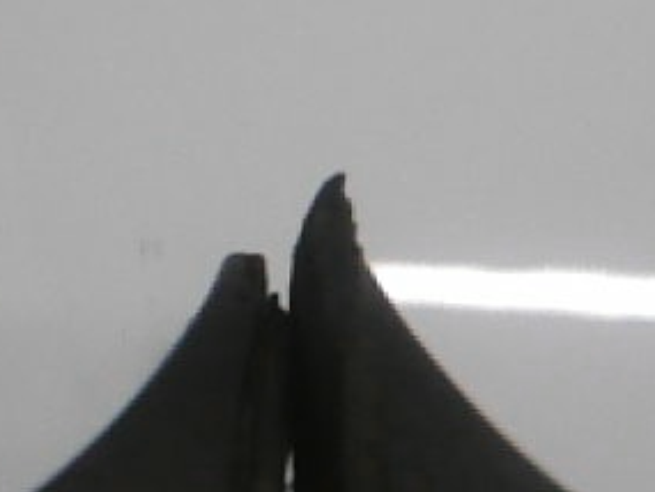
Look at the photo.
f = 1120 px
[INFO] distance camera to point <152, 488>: 7.9 cm
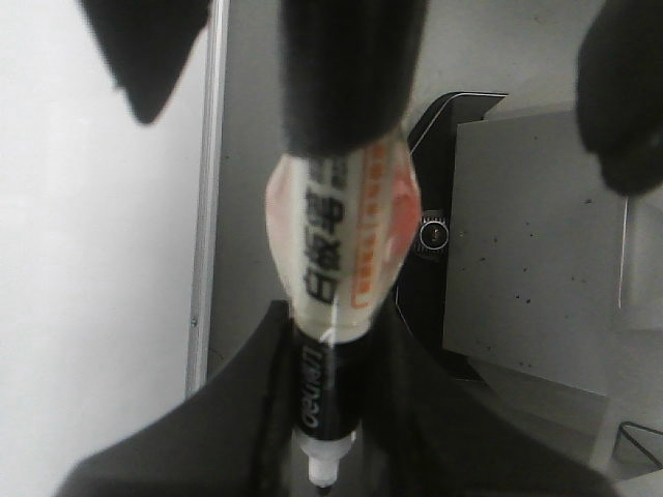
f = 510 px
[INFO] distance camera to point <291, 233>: 8.6 cm
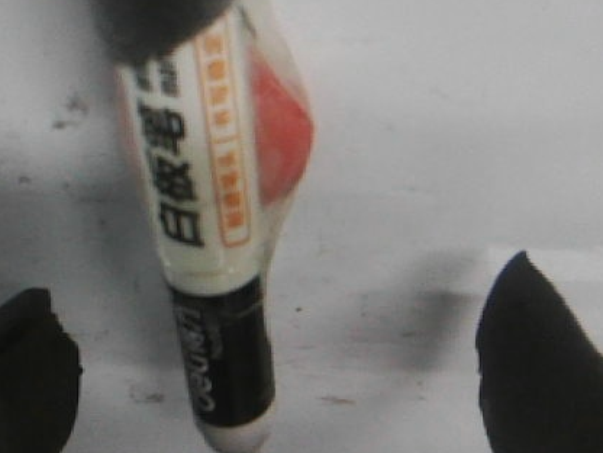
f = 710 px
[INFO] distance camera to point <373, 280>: 13.1 cm
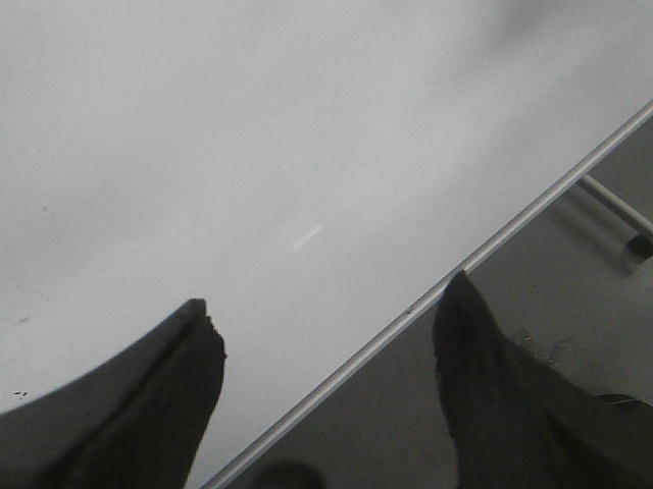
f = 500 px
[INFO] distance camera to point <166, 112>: 30.3 cm
